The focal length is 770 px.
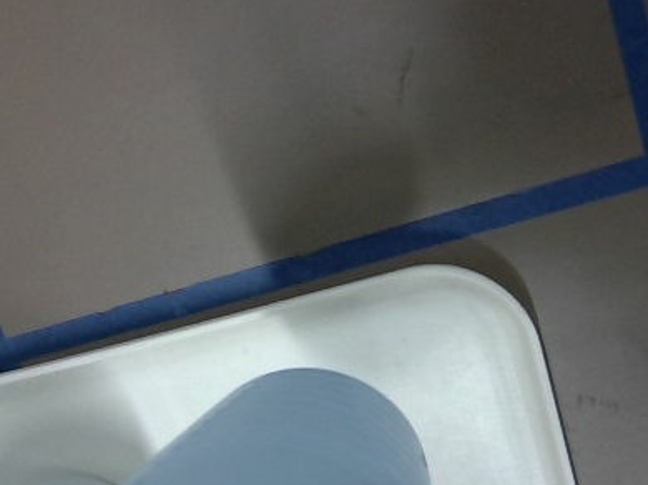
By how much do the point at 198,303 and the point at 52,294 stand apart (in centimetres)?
5.3

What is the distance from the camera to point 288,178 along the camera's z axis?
0.844 feet

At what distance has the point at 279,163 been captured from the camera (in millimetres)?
256

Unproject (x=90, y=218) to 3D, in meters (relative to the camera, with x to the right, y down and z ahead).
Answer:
(-0.079, -0.008, 0.271)

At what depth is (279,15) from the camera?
24.4 cm

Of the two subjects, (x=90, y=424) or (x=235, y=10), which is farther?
(x=90, y=424)

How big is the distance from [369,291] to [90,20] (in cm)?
12.3

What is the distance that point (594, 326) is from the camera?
0.839ft

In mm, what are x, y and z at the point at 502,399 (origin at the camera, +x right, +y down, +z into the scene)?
(63, 55, 264)

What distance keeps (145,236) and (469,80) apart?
0.12 meters

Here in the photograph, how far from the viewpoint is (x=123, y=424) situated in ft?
0.94

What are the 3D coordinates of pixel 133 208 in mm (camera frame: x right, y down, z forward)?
(-64, -11, 268)

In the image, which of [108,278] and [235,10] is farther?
[108,278]

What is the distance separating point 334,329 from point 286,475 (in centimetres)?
13.7

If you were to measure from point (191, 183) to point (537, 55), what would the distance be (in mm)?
118

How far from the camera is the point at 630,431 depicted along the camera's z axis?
26.4 cm

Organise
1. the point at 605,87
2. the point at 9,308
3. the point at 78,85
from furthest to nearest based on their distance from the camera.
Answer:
1. the point at 9,308
2. the point at 78,85
3. the point at 605,87

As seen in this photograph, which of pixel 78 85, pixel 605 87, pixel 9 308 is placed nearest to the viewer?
pixel 605 87

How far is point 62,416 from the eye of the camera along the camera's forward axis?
28.9 cm

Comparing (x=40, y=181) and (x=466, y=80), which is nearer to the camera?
(x=466, y=80)

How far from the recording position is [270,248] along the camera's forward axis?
0.26 meters

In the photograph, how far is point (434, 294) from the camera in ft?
0.84

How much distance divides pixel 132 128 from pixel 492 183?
119mm
